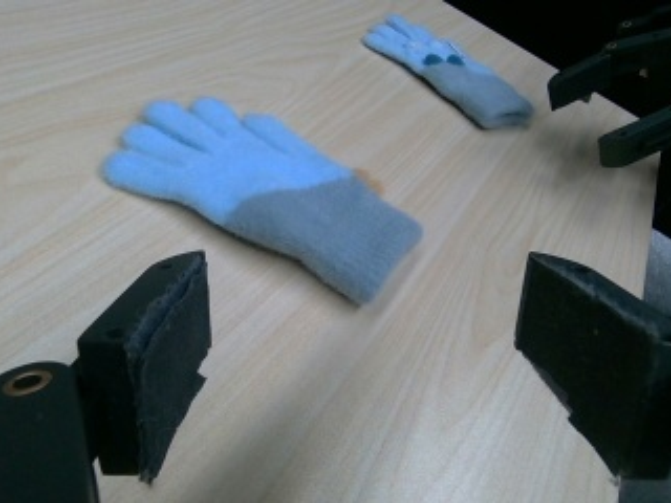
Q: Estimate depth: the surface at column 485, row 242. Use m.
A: About 0.237 meters from the camera.
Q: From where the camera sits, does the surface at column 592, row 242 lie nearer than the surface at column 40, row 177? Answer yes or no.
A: No.
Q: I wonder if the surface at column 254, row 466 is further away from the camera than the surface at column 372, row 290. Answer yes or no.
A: No.
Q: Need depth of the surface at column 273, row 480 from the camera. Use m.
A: Looks like 0.133 meters.
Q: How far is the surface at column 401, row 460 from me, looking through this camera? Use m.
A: 0.150 meters from the camera.
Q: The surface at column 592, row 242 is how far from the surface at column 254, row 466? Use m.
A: Close to 0.231 meters.
